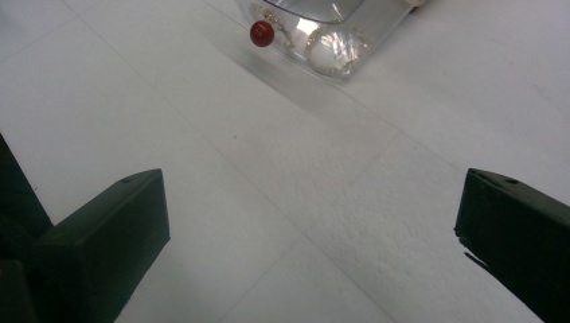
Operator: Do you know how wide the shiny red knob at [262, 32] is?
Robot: 1.6 cm.
